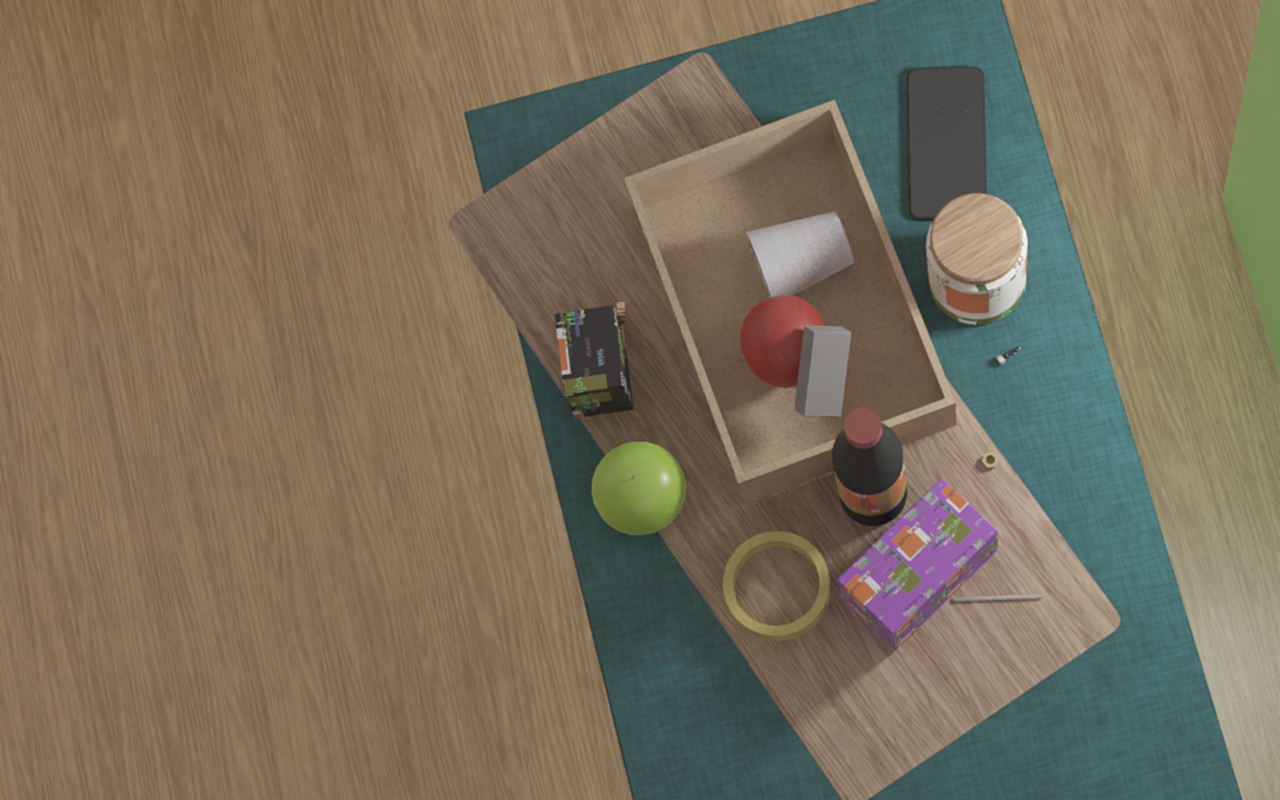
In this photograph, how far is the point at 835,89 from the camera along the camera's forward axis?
2967 mm

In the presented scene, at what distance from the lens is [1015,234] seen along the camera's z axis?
9.126 ft

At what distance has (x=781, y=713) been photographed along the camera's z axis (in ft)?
9.25

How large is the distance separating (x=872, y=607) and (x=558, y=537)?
3.557 feet

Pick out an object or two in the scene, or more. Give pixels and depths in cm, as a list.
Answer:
- box (594, 361): 283.7 cm

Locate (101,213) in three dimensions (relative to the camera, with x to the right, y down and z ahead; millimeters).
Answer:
(-660, -229, 3972)

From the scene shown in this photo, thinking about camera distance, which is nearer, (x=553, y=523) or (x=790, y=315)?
(x=790, y=315)

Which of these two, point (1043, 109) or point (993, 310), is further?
point (1043, 109)

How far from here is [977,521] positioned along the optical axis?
108.98 inches

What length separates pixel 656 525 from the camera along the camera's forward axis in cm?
282.6

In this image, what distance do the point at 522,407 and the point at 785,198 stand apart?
96.7 centimetres

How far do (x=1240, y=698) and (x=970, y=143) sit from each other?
1.00 meters

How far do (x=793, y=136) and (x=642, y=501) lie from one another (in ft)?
1.21

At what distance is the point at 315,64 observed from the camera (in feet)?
13.11

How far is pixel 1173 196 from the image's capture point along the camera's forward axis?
3832 mm

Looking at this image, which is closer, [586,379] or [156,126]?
[586,379]

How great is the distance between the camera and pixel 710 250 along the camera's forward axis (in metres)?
2.94

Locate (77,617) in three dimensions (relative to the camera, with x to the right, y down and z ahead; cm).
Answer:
(-66.6, 25.8, 383.8)
